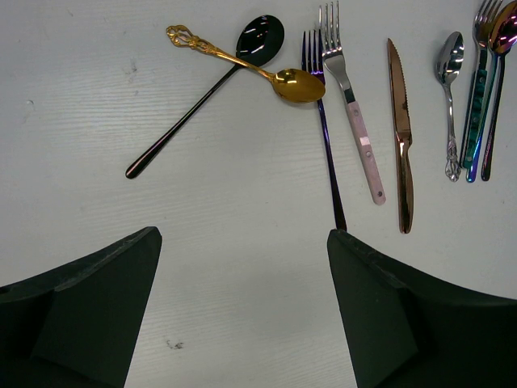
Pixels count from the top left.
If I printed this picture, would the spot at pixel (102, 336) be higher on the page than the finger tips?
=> No.
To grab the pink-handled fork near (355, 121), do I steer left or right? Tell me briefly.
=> Should be right.
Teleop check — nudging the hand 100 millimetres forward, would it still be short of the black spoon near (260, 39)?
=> yes
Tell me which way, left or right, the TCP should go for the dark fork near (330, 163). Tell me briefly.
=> Right.
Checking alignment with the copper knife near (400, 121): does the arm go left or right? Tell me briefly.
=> Confirmed: right.
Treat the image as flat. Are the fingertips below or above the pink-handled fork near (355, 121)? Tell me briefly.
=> In the image, the fingertips are below the pink-handled fork near (355, 121).
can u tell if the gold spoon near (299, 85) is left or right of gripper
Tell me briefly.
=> For the gold spoon near (299, 85), it's right.
